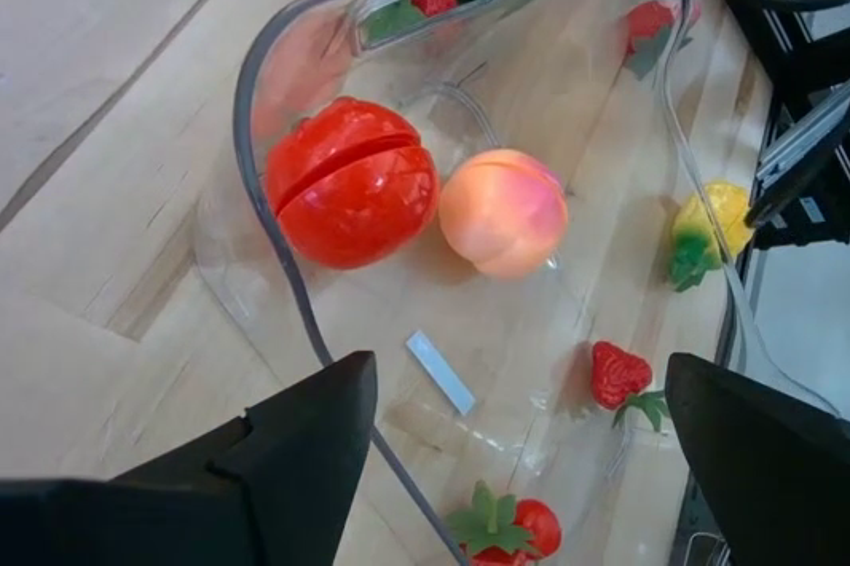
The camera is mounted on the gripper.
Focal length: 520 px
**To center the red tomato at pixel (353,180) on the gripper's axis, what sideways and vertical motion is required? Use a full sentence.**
The gripper should go 1.8 in to the left and 1.3 in up.

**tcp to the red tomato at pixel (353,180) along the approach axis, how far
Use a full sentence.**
Along where the gripper points, the separation between its tips and the red tomato at pixel (353,180) is 2.2 in.

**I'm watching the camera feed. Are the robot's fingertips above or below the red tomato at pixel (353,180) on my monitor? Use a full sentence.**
The robot's fingertips appear below the red tomato at pixel (353,180) in the camera image.

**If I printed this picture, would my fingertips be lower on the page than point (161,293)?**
Yes.

